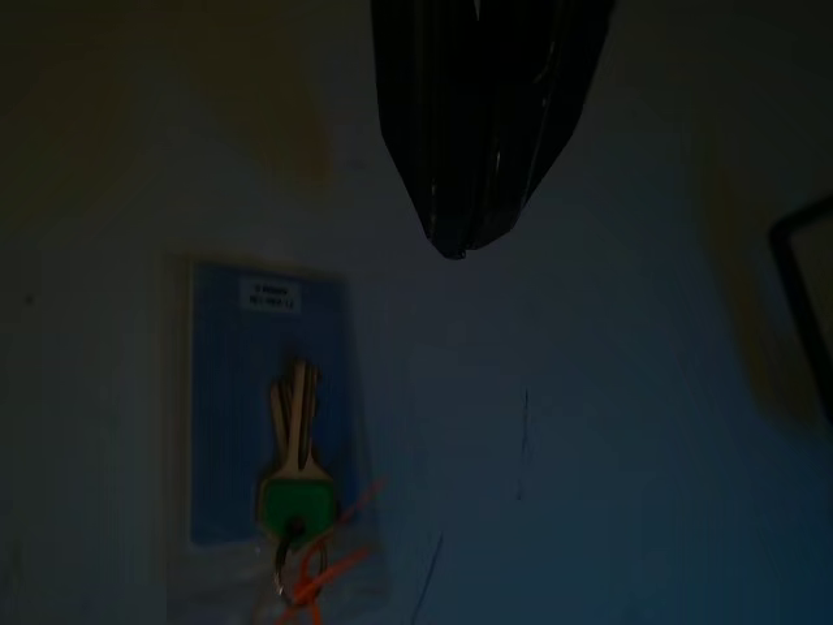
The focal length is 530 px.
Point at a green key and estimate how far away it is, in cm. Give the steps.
Pixel: (296, 504)
Endpoints: (297, 362), (297, 546)
Size in pixels = 546 - 362 = 184 px
Real size ~ 5.4 cm
Distance from the camera = focal length * real size / size in pixels = 530 * 5.4 / 184 = 15.6 cm
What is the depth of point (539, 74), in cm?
6.9
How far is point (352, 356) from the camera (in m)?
0.18
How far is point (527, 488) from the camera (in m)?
0.20
